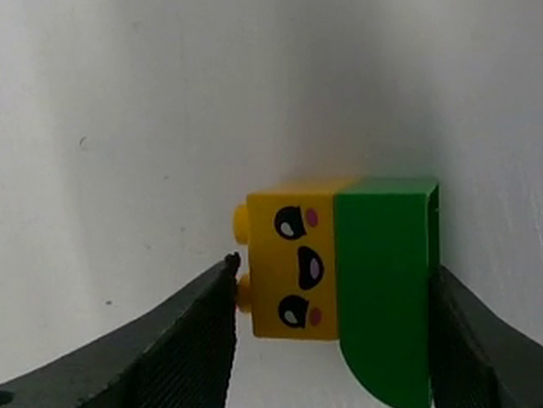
> how far behind the spot at (271,271), depth-wise, is the spot at (264,153) in m? Round it.
0.03 meters.
> Calculate the distance from the spot at (370,243) to the spot at (165,323). Report lengths in m. Round it.
0.05 meters.
> Can you tell how far the spot at (471,306) is from the camera in m? Round it.
0.12 meters.
> Depth of the spot at (512,217) from the viewer in m? Round it.
0.16 meters.
> depth check: the spot at (165,323) vs the spot at (337,33), which is farther
The spot at (337,33).
